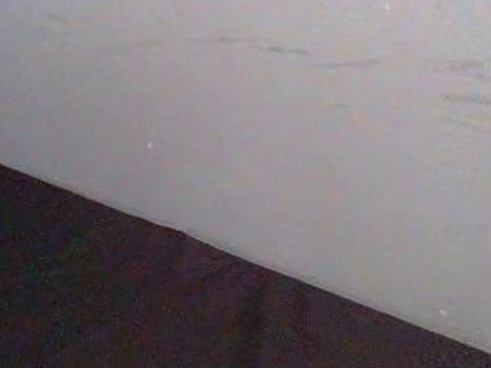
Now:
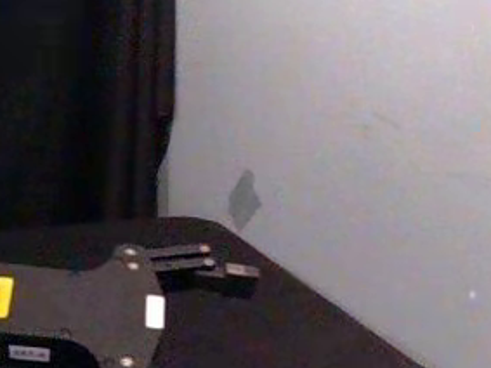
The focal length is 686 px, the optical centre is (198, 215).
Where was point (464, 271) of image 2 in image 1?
[139, 128]
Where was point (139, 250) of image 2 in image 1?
out of view
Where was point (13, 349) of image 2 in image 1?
out of view
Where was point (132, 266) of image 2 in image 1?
out of view
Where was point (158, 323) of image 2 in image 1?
out of view
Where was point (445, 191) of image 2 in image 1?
[110, 66]
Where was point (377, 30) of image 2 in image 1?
out of view
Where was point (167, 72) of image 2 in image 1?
out of view
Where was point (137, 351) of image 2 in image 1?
out of view
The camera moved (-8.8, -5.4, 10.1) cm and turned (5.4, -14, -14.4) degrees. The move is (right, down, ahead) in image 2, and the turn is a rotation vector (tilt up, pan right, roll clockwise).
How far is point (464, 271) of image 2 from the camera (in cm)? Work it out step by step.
Same point in image 1: (139, 128)
Lens distortion: small
Without the rotation = (139, 128) rotated by (-5.4, 14, 14.4) degrees = (321, 201)
Disparity in x = 321 - 464 = -143 px
Pixels from centre = 321 - 198 = 123 px
Depth = (focal length × move right - pixels from centre × move ahead) / disparity = (686 × (-8.8) - 123 × 10.1) / (-143) = (-6036.8 - 1242.3) / (-143) = -7279.1 / (-143) = 50.9 cm
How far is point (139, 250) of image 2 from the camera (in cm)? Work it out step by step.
Same point in image 1: out of view, so can't triangulate
Estimated depth ≈ 34.7 cm
